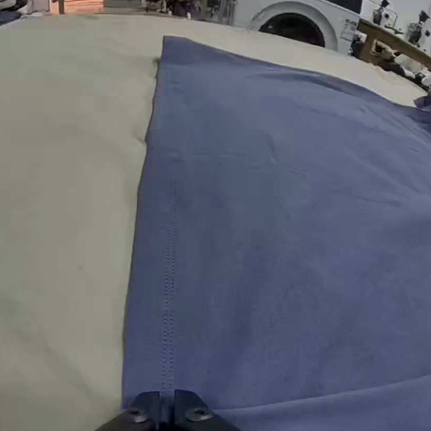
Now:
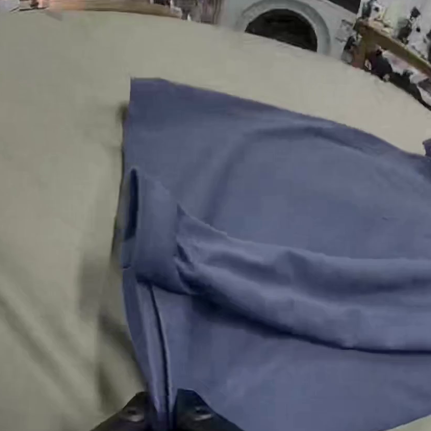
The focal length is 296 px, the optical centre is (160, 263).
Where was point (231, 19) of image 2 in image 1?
[243, 22]
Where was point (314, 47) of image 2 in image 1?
[321, 45]
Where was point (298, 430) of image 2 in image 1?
[320, 226]
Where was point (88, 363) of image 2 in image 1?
[140, 162]
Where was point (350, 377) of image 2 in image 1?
[358, 204]
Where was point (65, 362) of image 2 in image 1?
[123, 162]
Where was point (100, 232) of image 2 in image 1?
[147, 108]
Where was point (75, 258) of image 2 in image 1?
[129, 118]
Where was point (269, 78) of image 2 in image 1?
[274, 53]
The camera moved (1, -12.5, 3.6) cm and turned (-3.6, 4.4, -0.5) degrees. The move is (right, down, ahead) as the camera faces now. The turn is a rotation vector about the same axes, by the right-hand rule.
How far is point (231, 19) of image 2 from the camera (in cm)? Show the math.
Match in image 1: (243, 22)
Lens distortion: too large to triangulate
Depth by eye ≈ 91.9 cm
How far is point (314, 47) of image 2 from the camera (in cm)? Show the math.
Match in image 1: (321, 45)
Lens distortion: too large to triangulate
Depth by eye ≈ 97.7 cm
